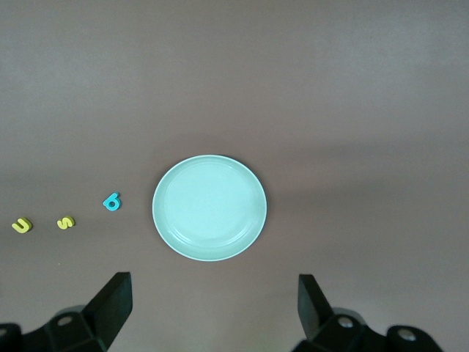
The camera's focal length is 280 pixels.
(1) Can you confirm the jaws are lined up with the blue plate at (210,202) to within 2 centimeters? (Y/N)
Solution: N
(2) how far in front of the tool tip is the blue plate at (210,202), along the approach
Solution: 34.6 centimeters from the fingertips.
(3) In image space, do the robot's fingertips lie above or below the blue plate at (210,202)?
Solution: In the image, the robot's fingertips are below the blue plate at (210,202).
